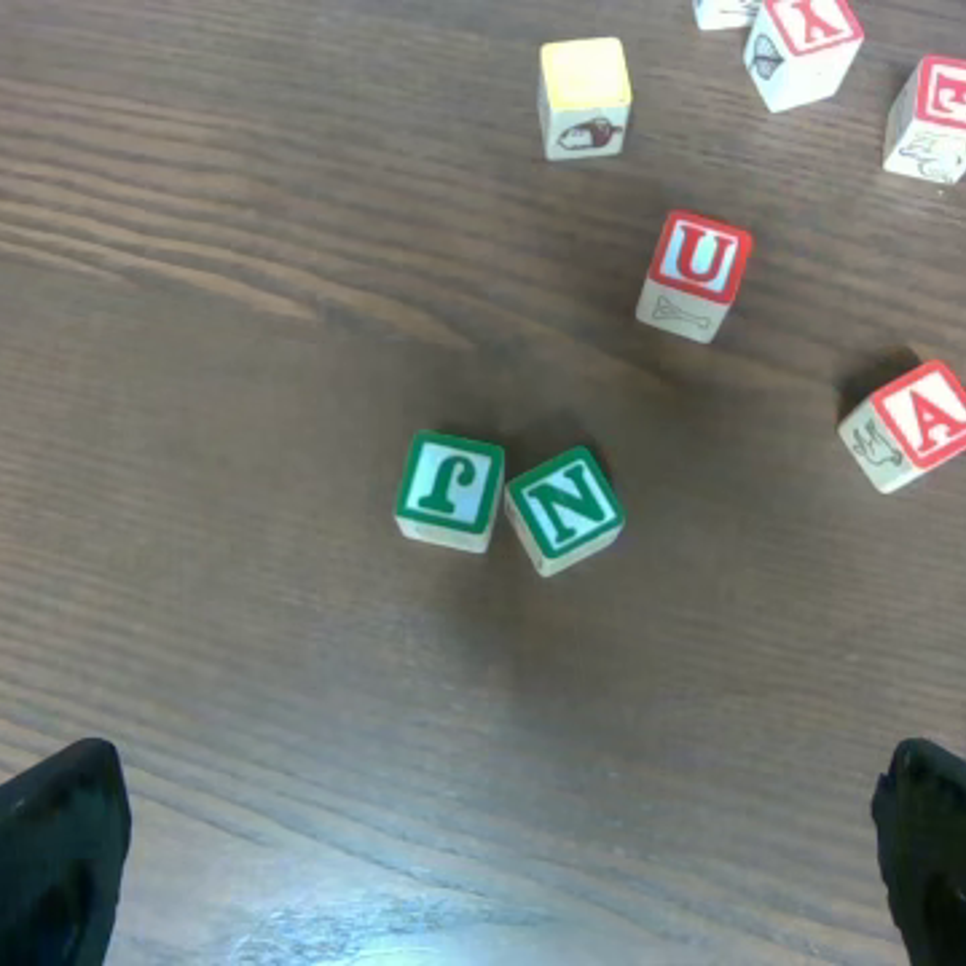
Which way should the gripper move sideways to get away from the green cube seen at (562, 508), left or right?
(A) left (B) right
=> A
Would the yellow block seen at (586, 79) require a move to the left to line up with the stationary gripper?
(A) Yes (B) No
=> A
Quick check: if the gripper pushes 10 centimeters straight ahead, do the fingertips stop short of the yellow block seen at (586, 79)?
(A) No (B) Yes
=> B
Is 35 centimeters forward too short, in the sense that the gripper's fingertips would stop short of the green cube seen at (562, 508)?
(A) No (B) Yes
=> A
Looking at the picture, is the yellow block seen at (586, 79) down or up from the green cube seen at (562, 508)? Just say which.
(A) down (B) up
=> B
